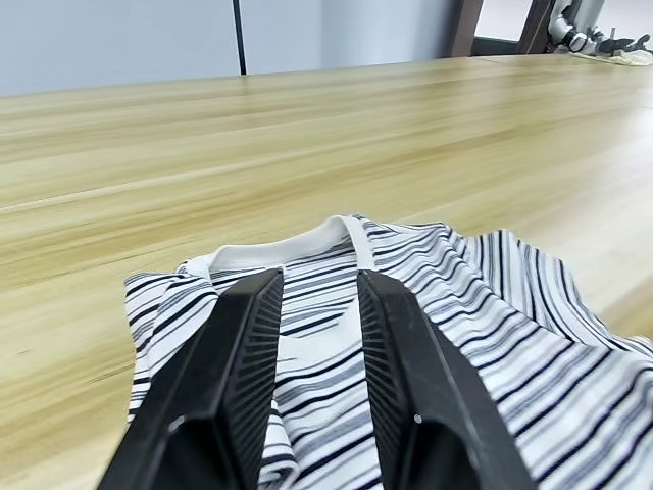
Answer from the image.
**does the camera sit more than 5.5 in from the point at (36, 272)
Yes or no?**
yes

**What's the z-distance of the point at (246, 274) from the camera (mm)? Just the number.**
235

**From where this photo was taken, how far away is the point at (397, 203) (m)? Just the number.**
0.333

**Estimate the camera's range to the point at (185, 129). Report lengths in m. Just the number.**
0.476

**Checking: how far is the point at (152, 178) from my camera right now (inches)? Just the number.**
14.0

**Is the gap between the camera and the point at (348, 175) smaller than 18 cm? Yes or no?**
no

